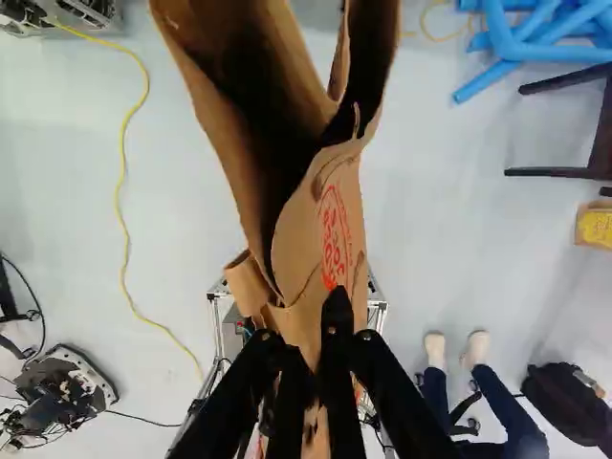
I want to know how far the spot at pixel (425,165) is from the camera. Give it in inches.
44 in
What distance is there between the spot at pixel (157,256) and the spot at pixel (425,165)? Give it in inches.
59 in
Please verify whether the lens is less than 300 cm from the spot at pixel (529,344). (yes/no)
Yes
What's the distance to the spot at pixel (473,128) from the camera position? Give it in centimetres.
105 cm
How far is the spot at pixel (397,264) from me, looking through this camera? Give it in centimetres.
127 cm
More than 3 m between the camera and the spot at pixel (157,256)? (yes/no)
No
